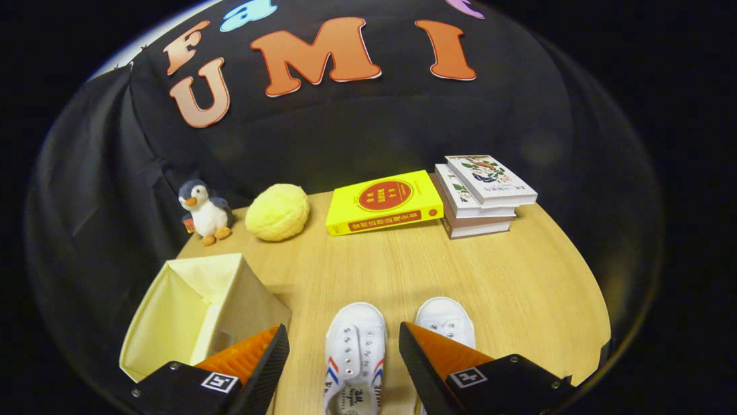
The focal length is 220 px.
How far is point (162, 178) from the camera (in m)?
0.79
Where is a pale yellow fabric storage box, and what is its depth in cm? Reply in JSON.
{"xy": [193, 310], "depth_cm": 34.1}
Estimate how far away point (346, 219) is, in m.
0.49
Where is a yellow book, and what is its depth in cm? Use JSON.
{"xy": [384, 202], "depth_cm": 49.0}
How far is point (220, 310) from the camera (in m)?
0.21
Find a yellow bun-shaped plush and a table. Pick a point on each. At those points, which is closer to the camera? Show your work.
Yellow bun-shaped plush: pixel (277, 212), depth: about 49.8 cm
Table: pixel (508, 283), depth: about 30.5 cm
Compare the depths: 30.5 < 49.8
Closer: table
